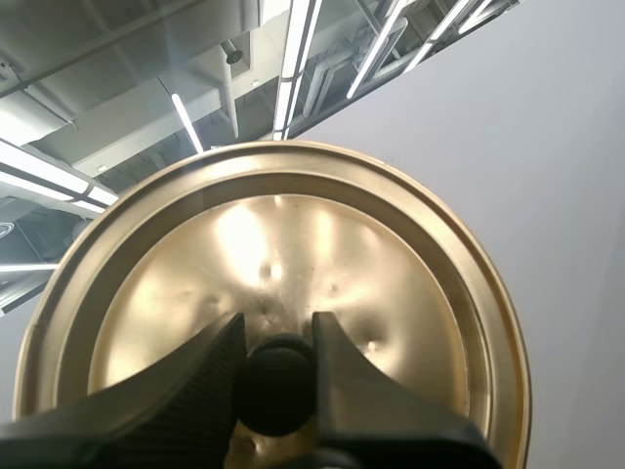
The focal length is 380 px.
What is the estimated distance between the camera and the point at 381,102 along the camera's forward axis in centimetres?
41.3

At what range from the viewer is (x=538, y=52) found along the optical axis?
42.7 centimetres

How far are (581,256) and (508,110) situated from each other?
6.66 inches

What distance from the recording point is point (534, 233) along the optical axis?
1.239 ft

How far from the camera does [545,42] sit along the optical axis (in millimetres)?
429

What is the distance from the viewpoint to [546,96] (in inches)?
16.34

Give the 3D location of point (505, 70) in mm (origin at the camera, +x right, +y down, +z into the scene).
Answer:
(210, -177, 422)

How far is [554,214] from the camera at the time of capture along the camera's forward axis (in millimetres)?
380

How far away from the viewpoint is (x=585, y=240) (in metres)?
0.372

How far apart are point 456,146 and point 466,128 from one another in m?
0.024

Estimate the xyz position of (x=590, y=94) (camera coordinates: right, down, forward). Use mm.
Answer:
(298, -147, 413)

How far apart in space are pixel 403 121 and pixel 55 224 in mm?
2805

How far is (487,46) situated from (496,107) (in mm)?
79

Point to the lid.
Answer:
[391,293]

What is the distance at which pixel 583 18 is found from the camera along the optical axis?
437mm
